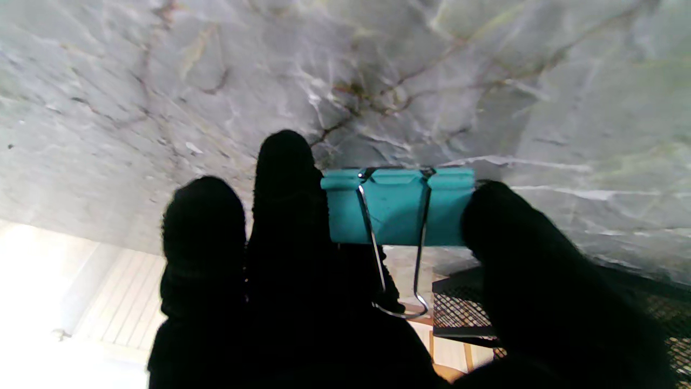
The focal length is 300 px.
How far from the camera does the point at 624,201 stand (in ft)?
0.326

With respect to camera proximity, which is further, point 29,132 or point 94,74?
point 29,132

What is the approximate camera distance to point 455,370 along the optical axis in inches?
15.86

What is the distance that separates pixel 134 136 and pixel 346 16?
4.16 inches

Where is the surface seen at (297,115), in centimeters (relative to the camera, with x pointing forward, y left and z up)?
(9.1, 1.3, 2.5)

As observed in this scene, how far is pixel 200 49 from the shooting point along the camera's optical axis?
75 mm

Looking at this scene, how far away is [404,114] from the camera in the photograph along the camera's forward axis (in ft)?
0.271

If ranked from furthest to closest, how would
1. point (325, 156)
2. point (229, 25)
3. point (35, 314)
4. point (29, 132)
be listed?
point (35, 314) → point (29, 132) → point (325, 156) → point (229, 25)

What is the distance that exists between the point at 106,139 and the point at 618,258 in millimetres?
244

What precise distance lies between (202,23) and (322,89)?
0.032 metres

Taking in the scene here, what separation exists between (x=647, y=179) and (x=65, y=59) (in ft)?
0.587

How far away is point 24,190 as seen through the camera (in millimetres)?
231

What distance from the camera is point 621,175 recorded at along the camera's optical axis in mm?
88

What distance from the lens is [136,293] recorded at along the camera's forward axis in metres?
0.372

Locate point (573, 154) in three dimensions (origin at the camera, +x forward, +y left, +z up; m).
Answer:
(0.084, -0.068, 0.012)

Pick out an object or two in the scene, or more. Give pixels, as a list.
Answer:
- teal clip (396, 208)

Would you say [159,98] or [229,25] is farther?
[159,98]

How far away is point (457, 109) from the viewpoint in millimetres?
77
